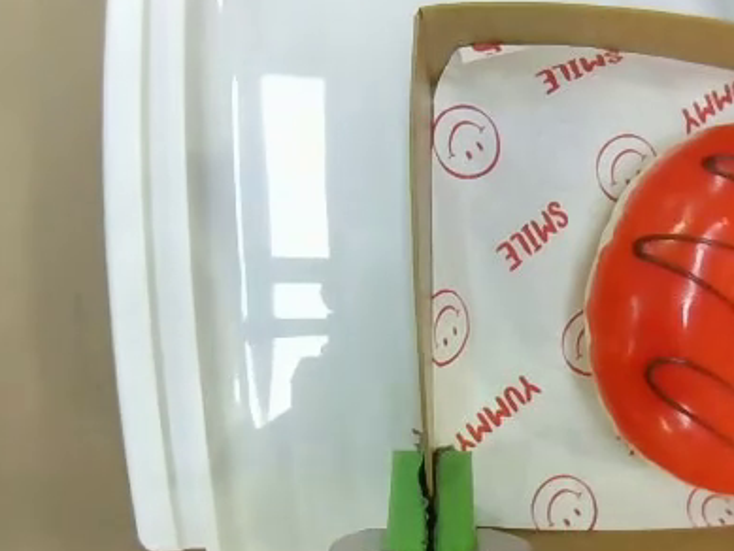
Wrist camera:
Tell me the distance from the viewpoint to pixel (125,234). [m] 0.14
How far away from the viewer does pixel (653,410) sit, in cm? 14
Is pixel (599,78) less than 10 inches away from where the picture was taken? yes
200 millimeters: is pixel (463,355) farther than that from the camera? no
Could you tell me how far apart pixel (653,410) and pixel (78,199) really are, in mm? 151
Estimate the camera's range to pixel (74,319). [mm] 171
